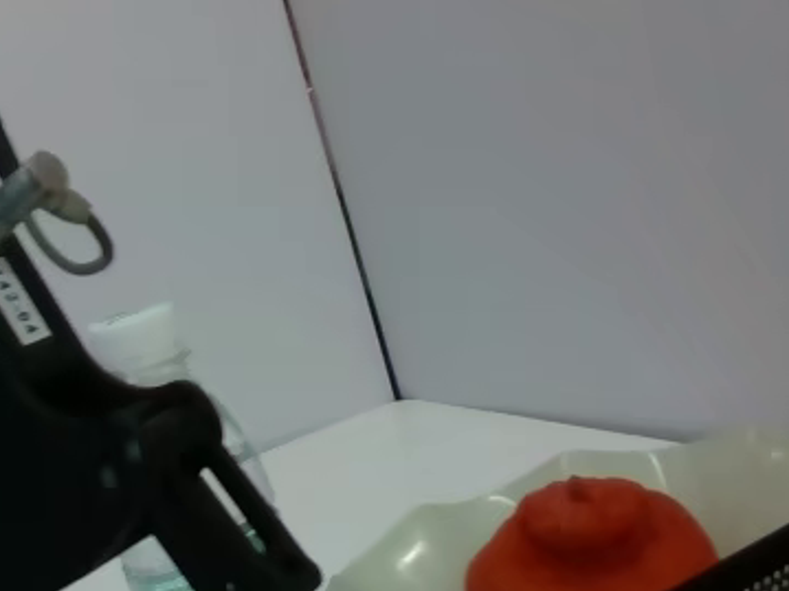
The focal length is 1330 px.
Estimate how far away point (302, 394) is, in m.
0.932
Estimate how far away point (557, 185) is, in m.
0.724
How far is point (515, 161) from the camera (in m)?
0.746
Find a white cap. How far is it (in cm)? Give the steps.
Pixel: (128, 343)
Edges: (127, 315), (144, 367)
Apparent size = √((144 − 127)² + (367 − 315)²) = 55 px
Actual size ≈ 1.9 cm
Depth = focal length × actual size ÷ apparent size = 1330 × 1.9 ÷ 55 = 45.9 cm
